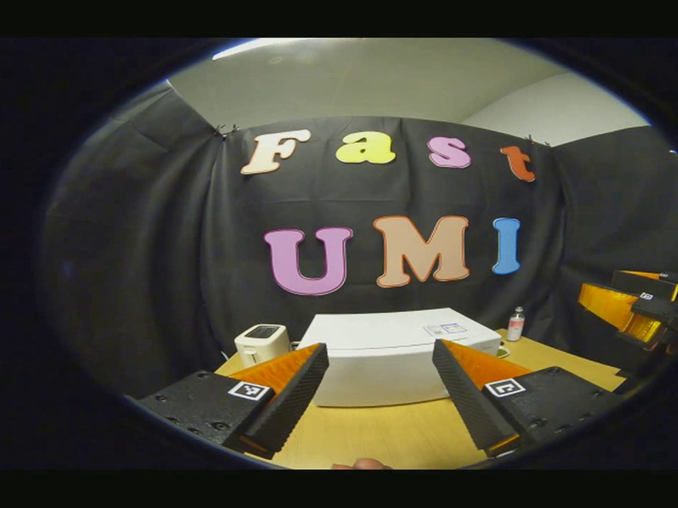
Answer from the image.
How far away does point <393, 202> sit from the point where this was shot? approximately 75.4 centimetres
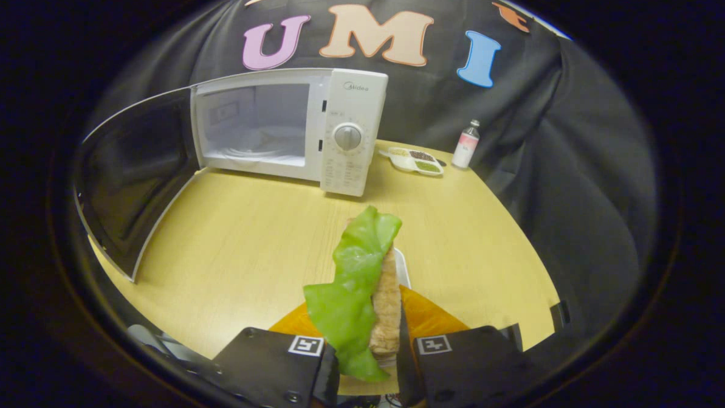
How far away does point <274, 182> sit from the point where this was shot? approximately 38.9 centimetres
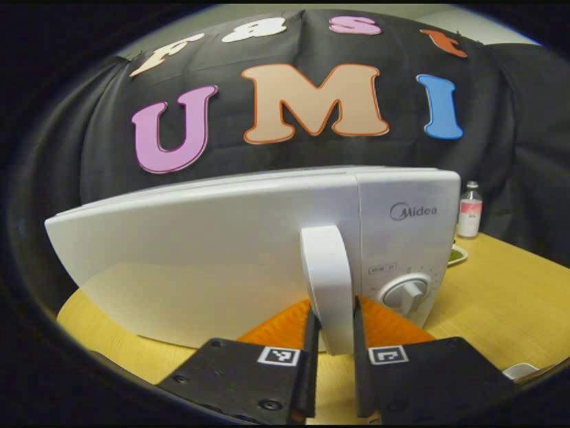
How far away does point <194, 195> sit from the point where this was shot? approximately 12.6 centimetres
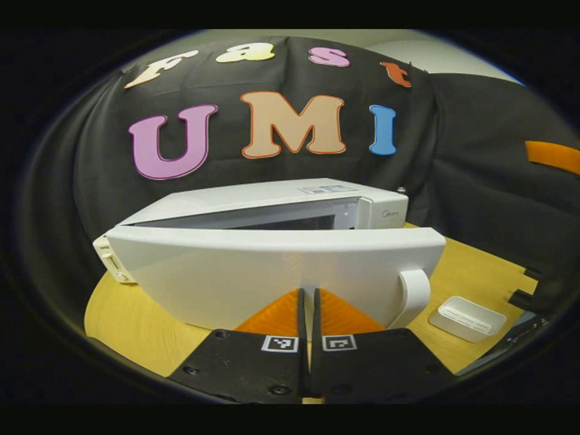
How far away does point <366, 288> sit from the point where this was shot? approximately 14.1 centimetres
